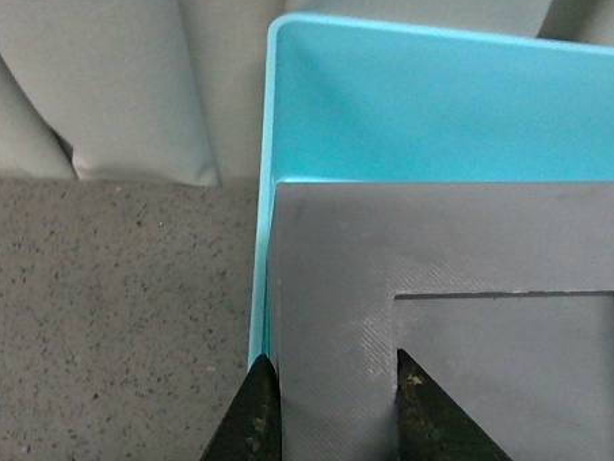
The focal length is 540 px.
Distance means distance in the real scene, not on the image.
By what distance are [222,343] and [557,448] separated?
0.601 feet

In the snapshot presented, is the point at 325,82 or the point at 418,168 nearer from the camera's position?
the point at 325,82

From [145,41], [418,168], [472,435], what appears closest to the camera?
[472,435]

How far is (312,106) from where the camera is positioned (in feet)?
0.896

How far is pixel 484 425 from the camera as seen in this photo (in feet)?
0.337

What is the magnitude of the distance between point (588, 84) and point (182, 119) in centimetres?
19.5

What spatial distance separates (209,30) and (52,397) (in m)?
0.180

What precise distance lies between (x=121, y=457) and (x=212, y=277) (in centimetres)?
9.9

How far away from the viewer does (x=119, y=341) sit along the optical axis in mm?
255

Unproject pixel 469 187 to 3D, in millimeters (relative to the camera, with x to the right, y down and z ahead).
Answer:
(29, -8, 100)

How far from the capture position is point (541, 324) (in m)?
0.107

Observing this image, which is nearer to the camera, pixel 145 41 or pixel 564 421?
pixel 564 421

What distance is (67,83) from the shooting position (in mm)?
227

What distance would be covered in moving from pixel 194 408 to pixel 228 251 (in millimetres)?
87

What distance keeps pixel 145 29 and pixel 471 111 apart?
15.9cm

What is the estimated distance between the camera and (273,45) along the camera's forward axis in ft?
0.744

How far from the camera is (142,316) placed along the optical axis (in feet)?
0.866

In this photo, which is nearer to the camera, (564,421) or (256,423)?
(256,423)

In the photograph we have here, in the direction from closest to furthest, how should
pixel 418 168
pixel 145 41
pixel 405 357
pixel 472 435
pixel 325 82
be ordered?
pixel 472 435, pixel 405 357, pixel 145 41, pixel 325 82, pixel 418 168

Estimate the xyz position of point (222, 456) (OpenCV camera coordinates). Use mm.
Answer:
(-11, 30, 69)

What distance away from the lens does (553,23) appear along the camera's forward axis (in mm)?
262

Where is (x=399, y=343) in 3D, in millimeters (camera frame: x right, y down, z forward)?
(18, 22, 104)

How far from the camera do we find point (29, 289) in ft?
0.862
